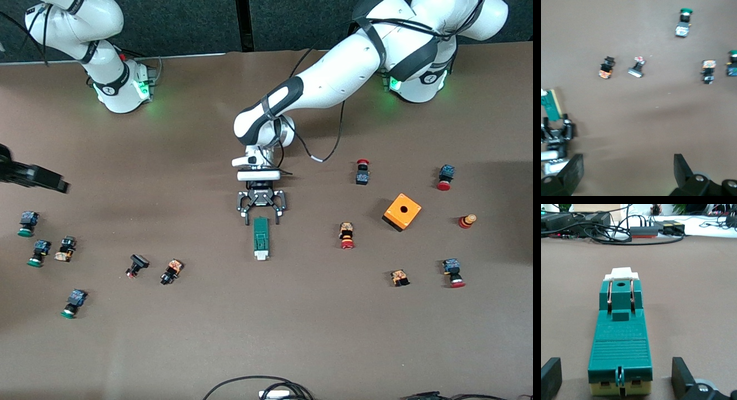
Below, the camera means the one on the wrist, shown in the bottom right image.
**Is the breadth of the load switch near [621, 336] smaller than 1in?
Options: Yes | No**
No

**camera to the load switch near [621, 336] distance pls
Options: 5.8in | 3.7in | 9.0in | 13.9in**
5.8in

